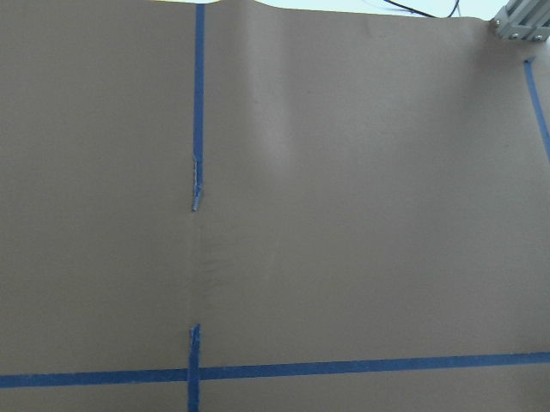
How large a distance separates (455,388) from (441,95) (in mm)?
314

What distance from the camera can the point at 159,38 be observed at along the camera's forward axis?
1.468 feet

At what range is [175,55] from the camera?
443 mm

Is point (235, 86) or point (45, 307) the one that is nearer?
point (45, 307)

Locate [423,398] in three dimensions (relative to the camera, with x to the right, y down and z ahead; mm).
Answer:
(133, 171, 358)

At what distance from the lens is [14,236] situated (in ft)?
1.189

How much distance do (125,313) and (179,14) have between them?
336 mm

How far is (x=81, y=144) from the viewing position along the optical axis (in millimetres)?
397

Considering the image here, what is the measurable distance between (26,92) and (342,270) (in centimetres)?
36.8

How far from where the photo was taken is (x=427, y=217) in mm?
414

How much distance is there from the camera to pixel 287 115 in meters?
0.435

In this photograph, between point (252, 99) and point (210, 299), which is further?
point (252, 99)

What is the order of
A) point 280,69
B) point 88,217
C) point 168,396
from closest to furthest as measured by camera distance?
point 168,396, point 88,217, point 280,69

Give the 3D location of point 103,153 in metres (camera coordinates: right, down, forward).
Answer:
(-0.171, -0.055, 0.397)

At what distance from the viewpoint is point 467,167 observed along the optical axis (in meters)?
0.438

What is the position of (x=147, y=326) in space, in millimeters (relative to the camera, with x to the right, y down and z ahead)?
(-112, 104, 351)

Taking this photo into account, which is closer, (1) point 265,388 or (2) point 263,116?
(1) point 265,388

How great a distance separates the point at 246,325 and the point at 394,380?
14.3 cm

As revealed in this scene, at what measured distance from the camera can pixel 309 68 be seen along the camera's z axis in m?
0.457

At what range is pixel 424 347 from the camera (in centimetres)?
37.2

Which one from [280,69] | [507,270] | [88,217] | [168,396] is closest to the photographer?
[168,396]

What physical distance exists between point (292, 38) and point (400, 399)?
397 mm

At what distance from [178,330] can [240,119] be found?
22.1 centimetres
